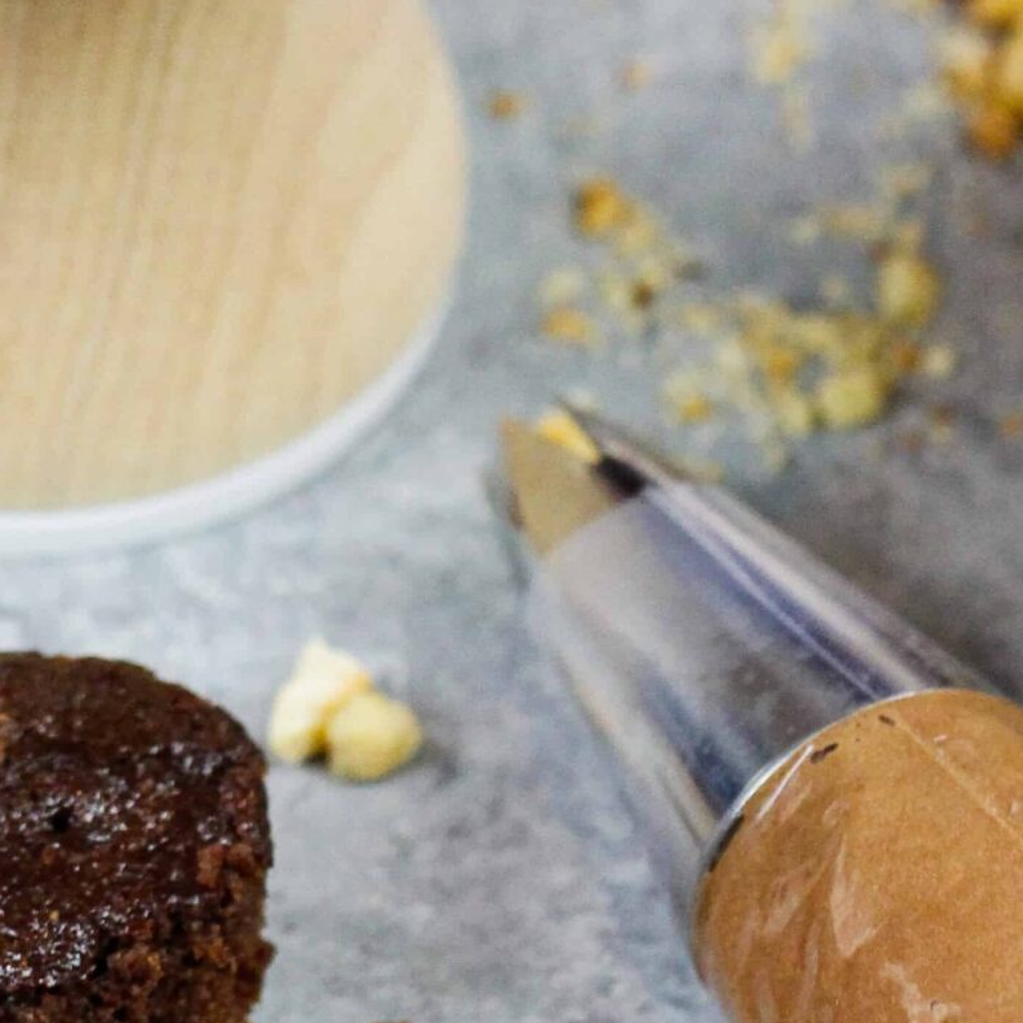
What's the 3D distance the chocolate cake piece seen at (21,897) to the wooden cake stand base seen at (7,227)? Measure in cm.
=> 5.3 centimetres
